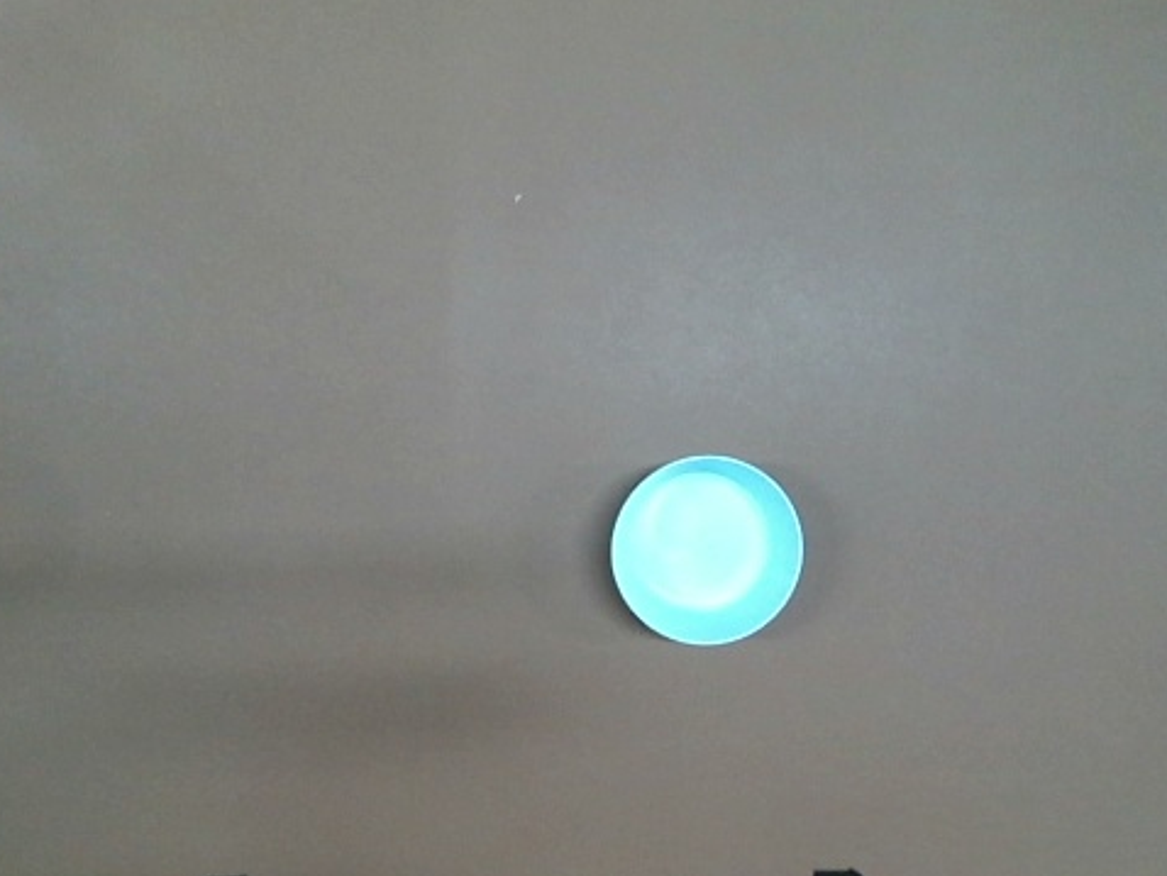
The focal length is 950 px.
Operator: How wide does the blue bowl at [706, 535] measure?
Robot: 12 centimetres, roughly.
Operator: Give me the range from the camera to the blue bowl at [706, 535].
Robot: 63 centimetres, roughly.
